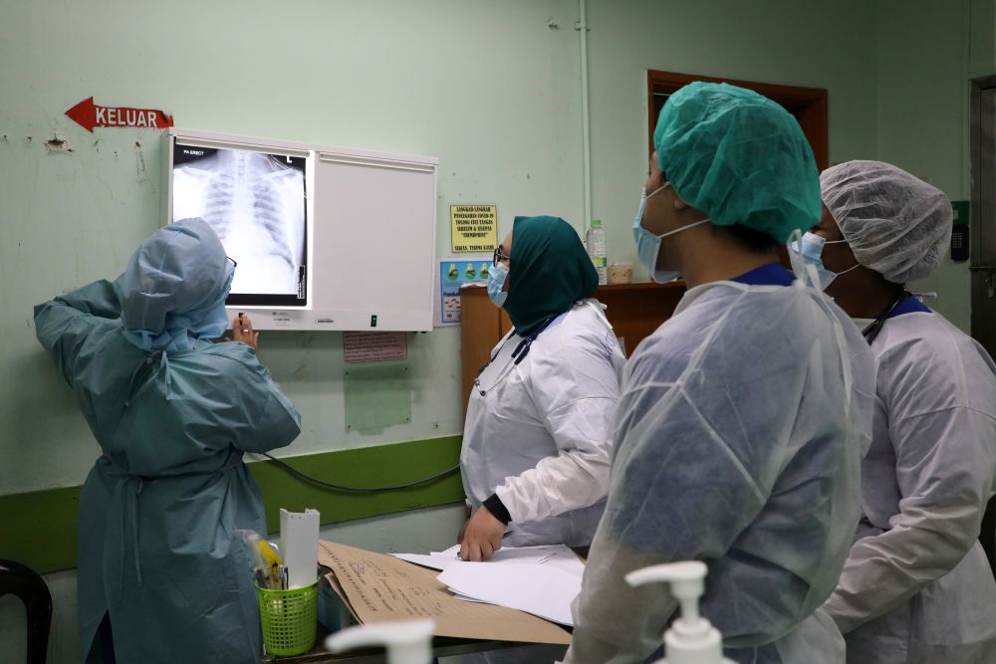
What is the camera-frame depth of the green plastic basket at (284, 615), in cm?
119.0
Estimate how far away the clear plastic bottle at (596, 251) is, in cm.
292.0
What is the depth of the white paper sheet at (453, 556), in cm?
153.1
